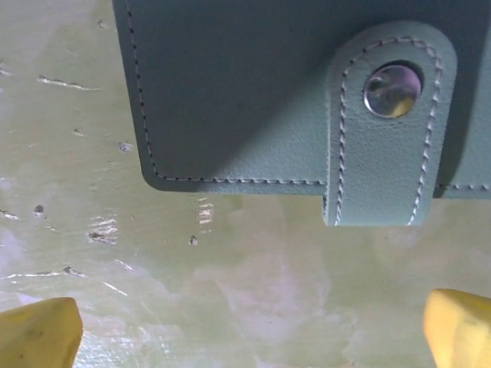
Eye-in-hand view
Measured only along the gripper's pointing direction, how far away from the fingertips is the card holder at (270, 74), in cm? Just the number.
0.7

Before approaching the card holder at (270, 74), how far must I move horizontally and vertically to be lined up, in cm?
right: 0.4, then up: 6.0

